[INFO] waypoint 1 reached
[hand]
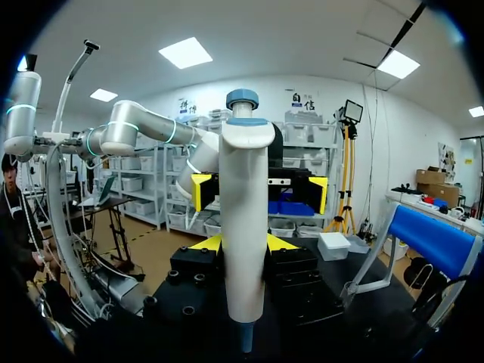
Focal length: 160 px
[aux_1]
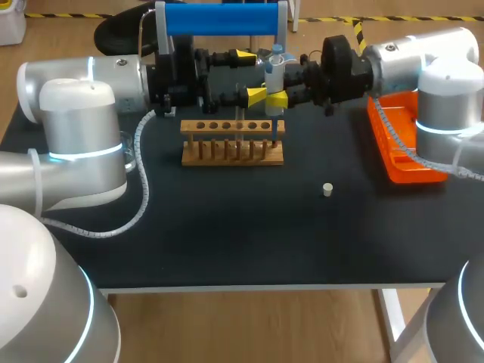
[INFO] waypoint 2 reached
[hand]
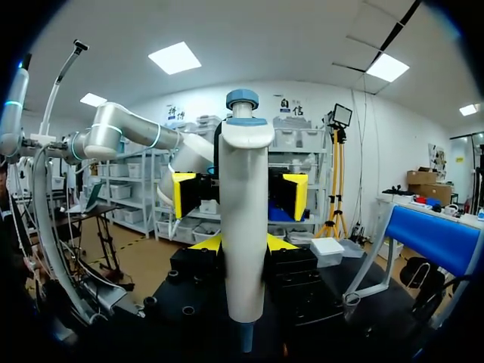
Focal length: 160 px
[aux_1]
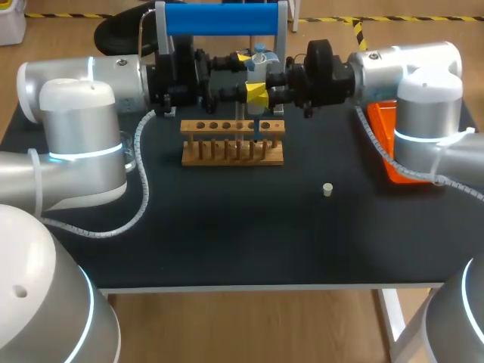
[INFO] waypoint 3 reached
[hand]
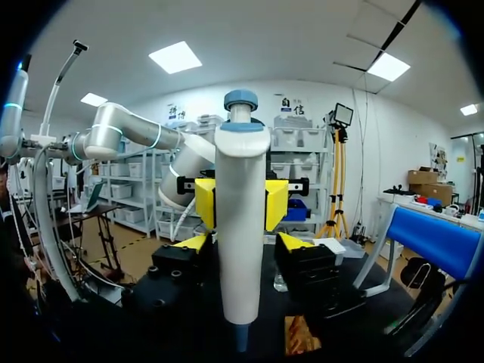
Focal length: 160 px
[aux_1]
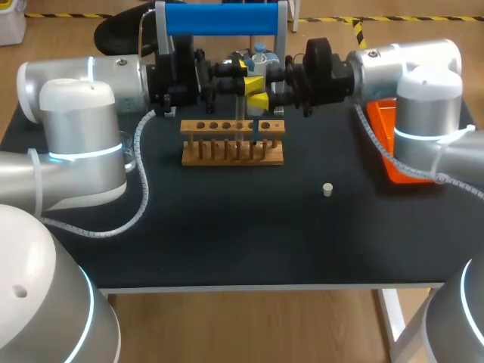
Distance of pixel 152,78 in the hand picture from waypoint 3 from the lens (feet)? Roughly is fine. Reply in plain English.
Estimated at 7 ft.
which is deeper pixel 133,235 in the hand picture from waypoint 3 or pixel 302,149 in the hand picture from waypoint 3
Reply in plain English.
My answer is pixel 133,235 in the hand picture from waypoint 3.
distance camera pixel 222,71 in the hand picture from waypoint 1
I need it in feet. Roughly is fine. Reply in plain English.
I'd say 7 ft.
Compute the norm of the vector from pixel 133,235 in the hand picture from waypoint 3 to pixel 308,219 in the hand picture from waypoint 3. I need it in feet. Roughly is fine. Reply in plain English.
Somewhere around 9 ft.
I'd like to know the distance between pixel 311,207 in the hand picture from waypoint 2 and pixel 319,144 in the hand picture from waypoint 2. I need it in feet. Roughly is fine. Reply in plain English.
That's roughly 3 ft.
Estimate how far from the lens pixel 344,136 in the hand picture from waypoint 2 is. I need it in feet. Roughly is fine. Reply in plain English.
It's about 5 ft away.
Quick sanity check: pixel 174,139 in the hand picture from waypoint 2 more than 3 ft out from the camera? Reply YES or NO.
NO
